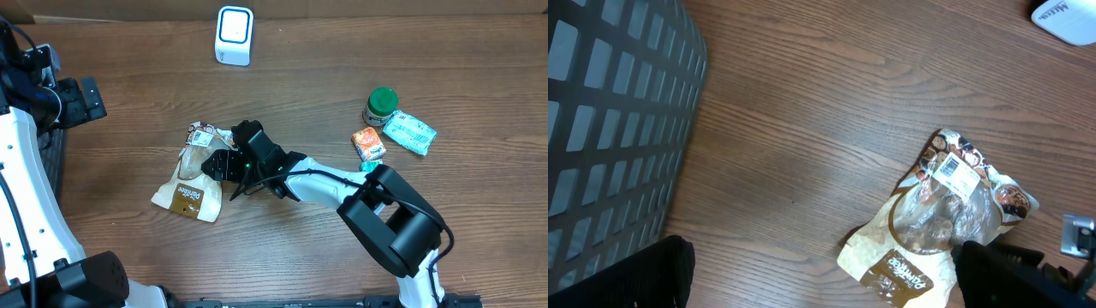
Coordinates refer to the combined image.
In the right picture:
* **offset from gripper axis to the dark basket @ (x=608, y=112):** Left 13.6 cm and up 1.9 cm
* **fingertips to the white label @ (x=951, y=172):** 30.1 cm
* **gripper approach distance the dark basket @ (x=608, y=112):** 9.8 cm
